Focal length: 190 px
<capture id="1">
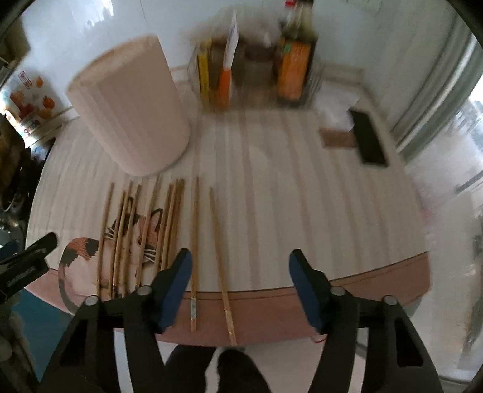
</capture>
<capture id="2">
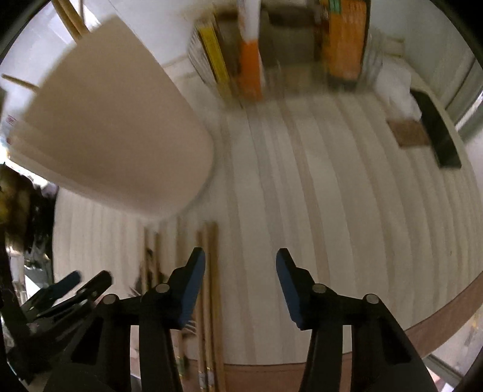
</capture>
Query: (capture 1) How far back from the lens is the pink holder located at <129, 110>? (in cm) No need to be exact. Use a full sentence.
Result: Looking through the camera, the pink holder located at <129, 110> is about 19 centimetres away.
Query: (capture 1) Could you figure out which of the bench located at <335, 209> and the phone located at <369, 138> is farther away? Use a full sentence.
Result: Seen from the camera, of the bench located at <335, 209> and the phone located at <369, 138> the further one is the phone.
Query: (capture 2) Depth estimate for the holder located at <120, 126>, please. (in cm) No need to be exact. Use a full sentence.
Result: Along the camera's viewing axis, the holder located at <120, 126> is 10 centimetres out.
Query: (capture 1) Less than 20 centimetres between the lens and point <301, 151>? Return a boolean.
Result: false
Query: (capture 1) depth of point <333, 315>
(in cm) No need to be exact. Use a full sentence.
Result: Seen from the camera, point <333, 315> lies at a depth of 6 centimetres.
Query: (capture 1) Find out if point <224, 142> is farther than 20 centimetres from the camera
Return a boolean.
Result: true
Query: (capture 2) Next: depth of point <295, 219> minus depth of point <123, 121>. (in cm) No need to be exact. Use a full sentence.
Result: From the viewpoint, point <295, 219> is farther than point <123, 121> by approximately 9 centimetres.
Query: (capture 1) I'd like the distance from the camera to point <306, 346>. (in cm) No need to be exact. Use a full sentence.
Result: The camera sees point <306, 346> at a depth of 76 centimetres.
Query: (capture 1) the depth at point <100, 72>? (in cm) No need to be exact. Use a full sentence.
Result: Along the camera's viewing axis, point <100, 72> is 14 centimetres out.
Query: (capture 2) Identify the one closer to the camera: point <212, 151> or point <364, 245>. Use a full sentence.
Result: In the comparison between point <212, 151> and point <364, 245>, the closer to the camera is point <364, 245>.
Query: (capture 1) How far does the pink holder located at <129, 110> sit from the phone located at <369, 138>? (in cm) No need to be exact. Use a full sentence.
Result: Measured point to point, the phone located at <369, 138> and the pink holder located at <129, 110> are 44 centimetres apart.
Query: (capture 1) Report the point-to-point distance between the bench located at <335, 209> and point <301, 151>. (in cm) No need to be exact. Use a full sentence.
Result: Taking depth into account, the bench located at <335, 209> and point <301, 151> are 12 centimetres apart.
